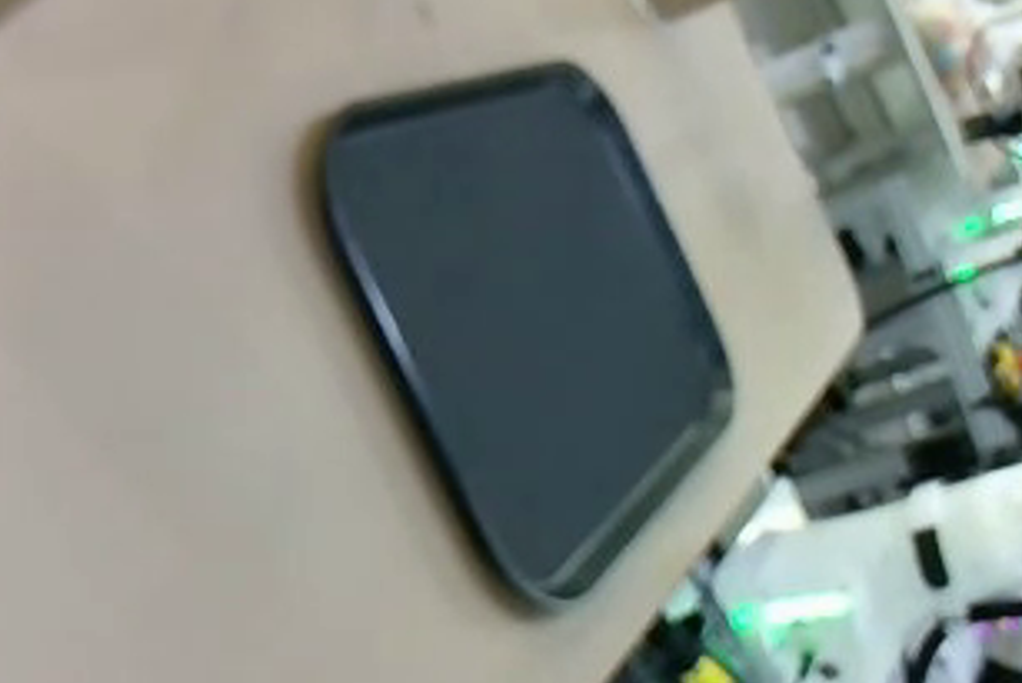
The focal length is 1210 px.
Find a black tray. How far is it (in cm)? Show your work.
Pixel: (507, 244)
Edges: (433, 92), (638, 526)
Size in the image = √((638 − 433)² + (526 − 92)²) = 480 px
Physical size ≈ 26.2 cm
Distance from the camera = focal length × physical size ÷ size in the image = 1210 × 26.2 ÷ 480 = 66.0 cm
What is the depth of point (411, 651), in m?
0.491
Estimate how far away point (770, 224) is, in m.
1.024
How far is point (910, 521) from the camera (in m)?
1.050
